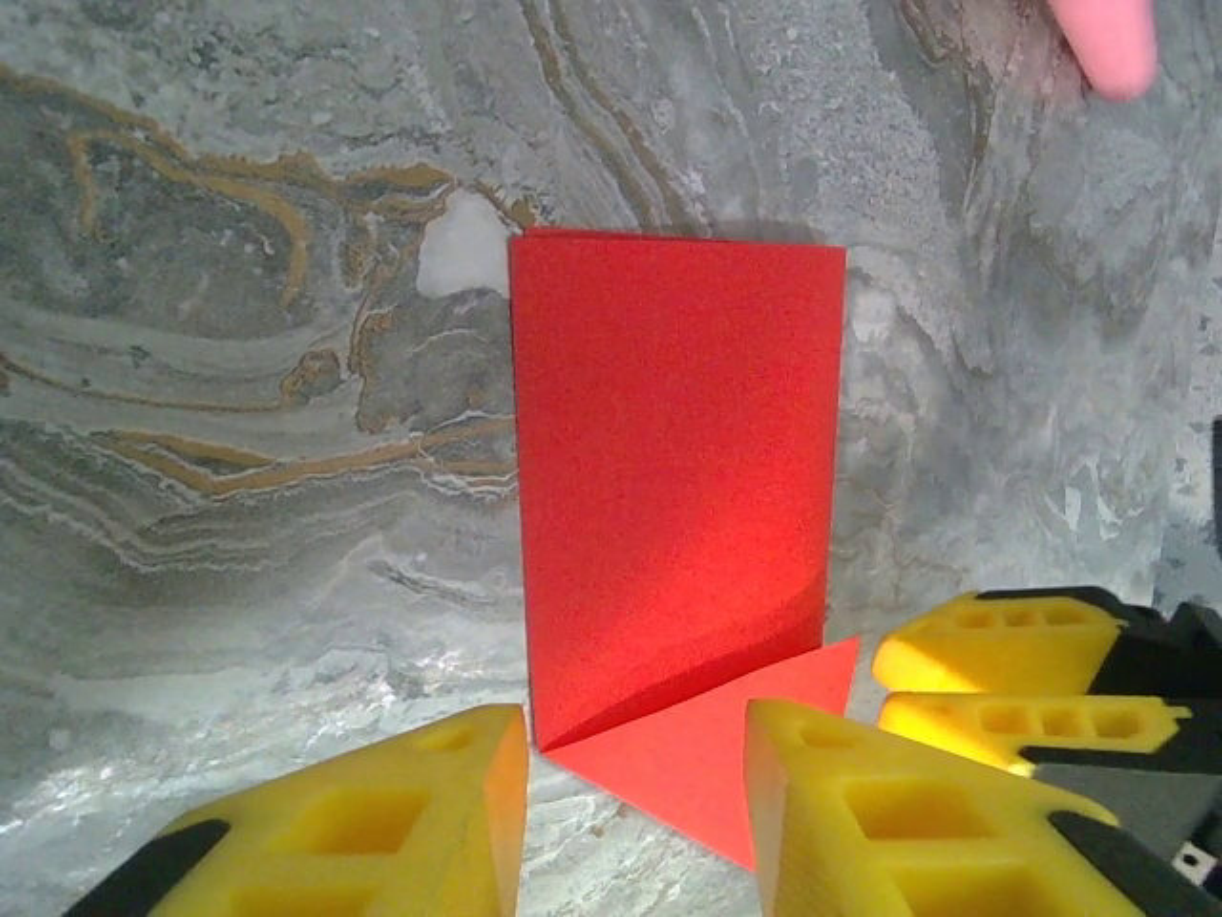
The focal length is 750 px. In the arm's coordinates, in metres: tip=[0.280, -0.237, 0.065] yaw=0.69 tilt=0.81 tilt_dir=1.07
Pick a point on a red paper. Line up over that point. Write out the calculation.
Red paper: at (676, 362)
Where the gripper would land: (424, 626)
Gap right in the picture ~ 0.062 m
Gap up in the picture ~ 0.044 m
Picture right, in the arm's axes = (cos(yaw), sin(yaw)) = (cos(0.69), sin(0.69)) = (0.771, 0.637)
Picture up, in the arm's axes = (-sin(yaw), cos(yaw)) = (-0.637, 0.771)
Move = gap right * picture right + gap up * picture up = 0.062 * (0.771, 0.637) + 0.044 * (-0.637, 0.771) = (0.020, 0.073) m
Target = tip + move = (0.280, -0.237) + (0.020, 0.073) = (0.300, -0.164) m
Length of the move = sqrt(0.020**2 + 0.073**2) = 0.076 m
Lined up before the move (within 0.02 m)? 0.076 >= 0.02, so no
